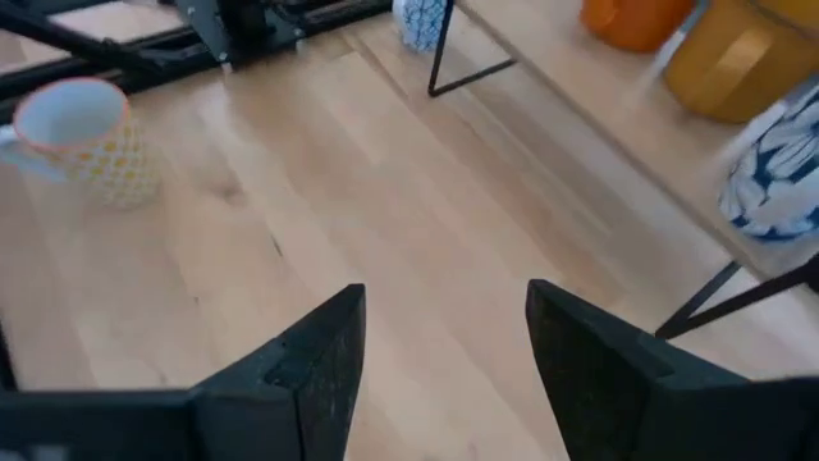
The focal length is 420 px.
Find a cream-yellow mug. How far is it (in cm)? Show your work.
Location: (72, 140)
Endpoints: (69, 180), (110, 83)
Size in pixels = √((110 − 69)² + (180 − 83)²) = 105 px
Real size ≈ 9.4 cm
Distance from the camera = focal length × real size / size in pixels = 420 × 9.4 / 105 = 37.6 cm
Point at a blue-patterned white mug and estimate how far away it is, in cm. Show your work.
Location: (422, 18)
Endpoints: (399, 26), (442, 26)
Size in pixels = 442 − 399 = 43 px
Real size ≈ 5.8 cm
Distance from the camera = focal length × real size / size in pixels = 420 × 5.8 / 43 = 56.7 cm
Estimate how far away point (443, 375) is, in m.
0.384
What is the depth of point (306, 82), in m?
0.555
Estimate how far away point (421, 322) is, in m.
0.408
